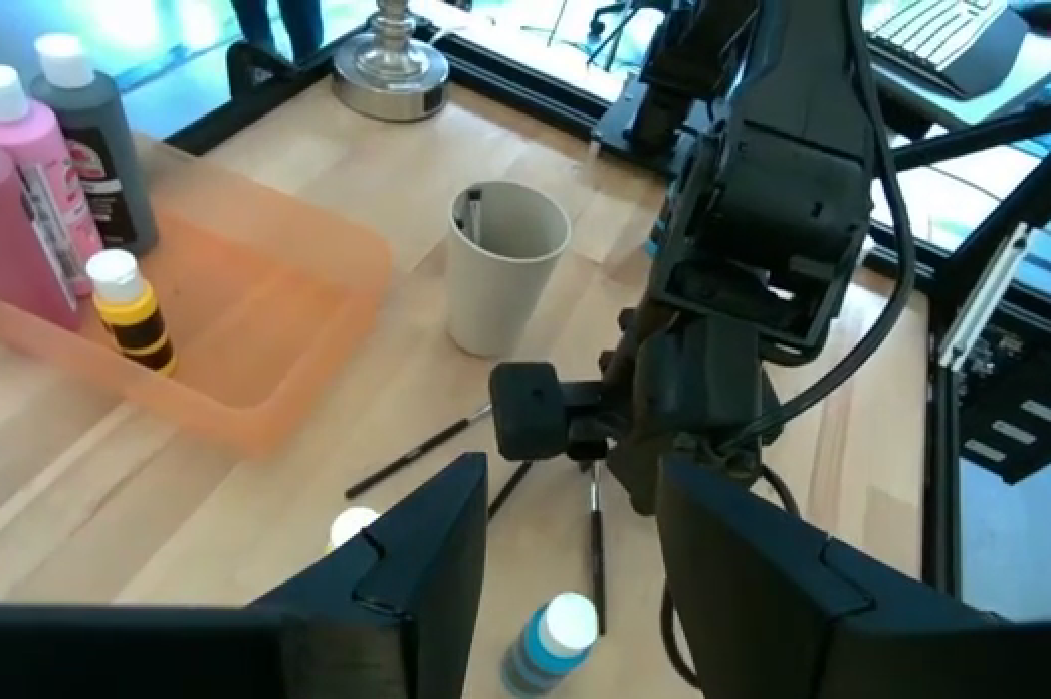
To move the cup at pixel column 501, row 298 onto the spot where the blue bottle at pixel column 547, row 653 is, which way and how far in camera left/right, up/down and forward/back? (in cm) 2.5cm to the right, 19.0cm down, 14.4cm back
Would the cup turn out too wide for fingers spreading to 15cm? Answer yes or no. no
